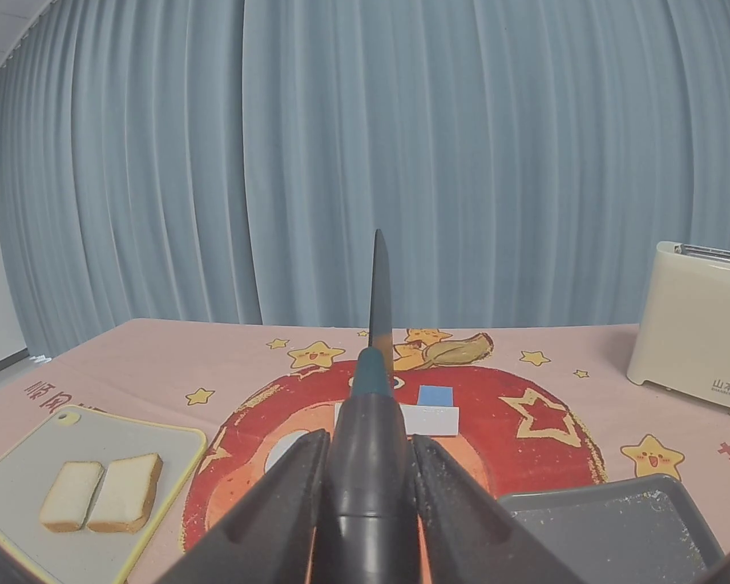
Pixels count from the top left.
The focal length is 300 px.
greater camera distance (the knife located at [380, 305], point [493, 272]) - point [493, 272]
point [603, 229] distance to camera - 790 millimeters
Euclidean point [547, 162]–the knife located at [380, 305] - 927 millimeters
